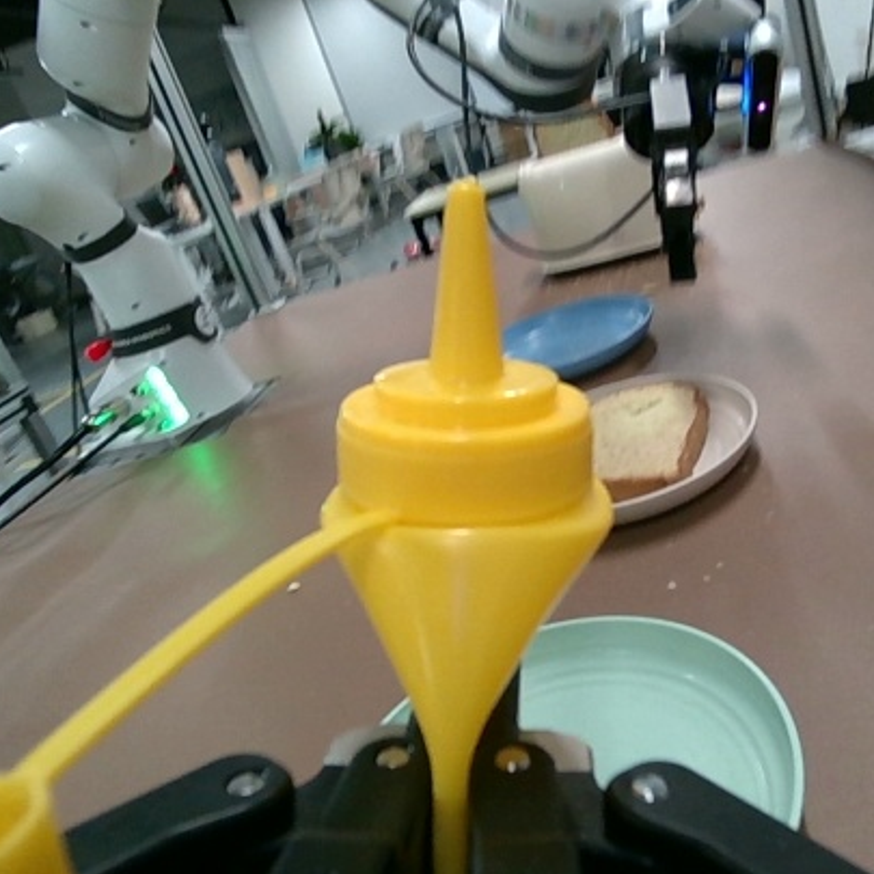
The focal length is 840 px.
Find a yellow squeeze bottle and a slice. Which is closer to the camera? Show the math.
Yellow squeeze bottle: pixel (465, 443), depth ~ 10.5 cm
Slice: pixel (650, 428), depth ~ 60.4 cm
Depths: 10.5 < 60.4
Closer to the camera: yellow squeeze bottle
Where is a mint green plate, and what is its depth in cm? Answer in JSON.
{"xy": [642, 687], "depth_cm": 38.3}
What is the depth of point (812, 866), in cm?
9.4
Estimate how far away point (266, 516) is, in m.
0.73
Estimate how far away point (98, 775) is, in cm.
46.2
